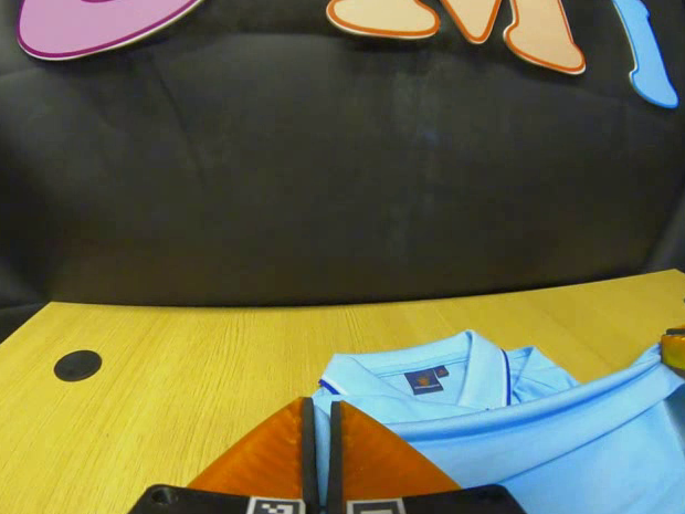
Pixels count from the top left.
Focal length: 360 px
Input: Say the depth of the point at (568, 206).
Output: 0.387 m.
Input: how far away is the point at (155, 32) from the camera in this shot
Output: 0.235 m.
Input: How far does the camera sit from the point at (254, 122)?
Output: 0.291 m.
